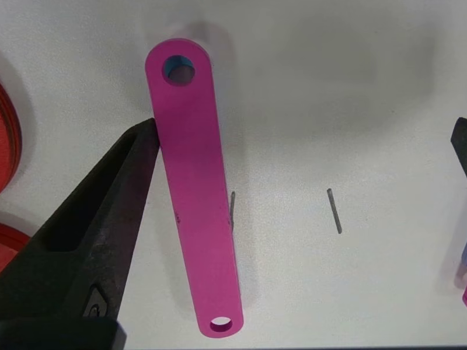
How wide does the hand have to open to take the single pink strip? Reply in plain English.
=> For the single pink strip, the width is 0.020 m.
